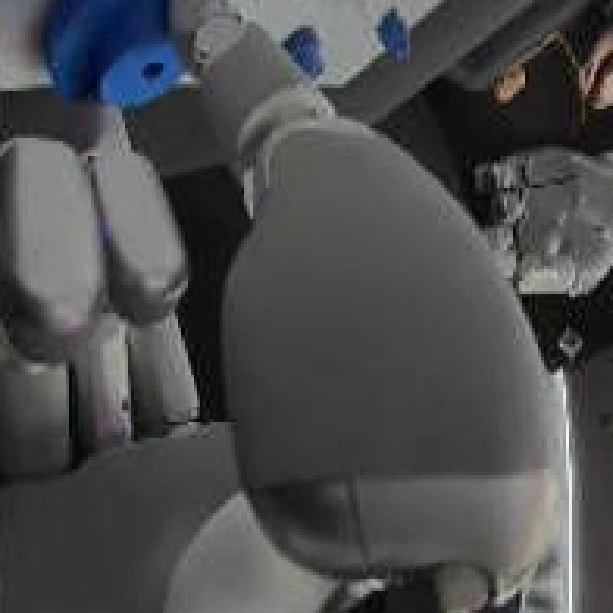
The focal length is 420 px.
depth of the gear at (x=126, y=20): 103 millimetres.
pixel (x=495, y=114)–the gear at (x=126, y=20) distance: 3027 millimetres.
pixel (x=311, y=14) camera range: 198 millimetres.
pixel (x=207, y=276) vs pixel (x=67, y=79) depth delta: 614 millimetres.
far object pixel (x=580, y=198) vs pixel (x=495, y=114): Pixel (x=495, y=114).
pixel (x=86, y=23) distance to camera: 97 millimetres.
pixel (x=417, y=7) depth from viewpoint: 283 millimetres.
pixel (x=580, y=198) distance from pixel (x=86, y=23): 354 millimetres.
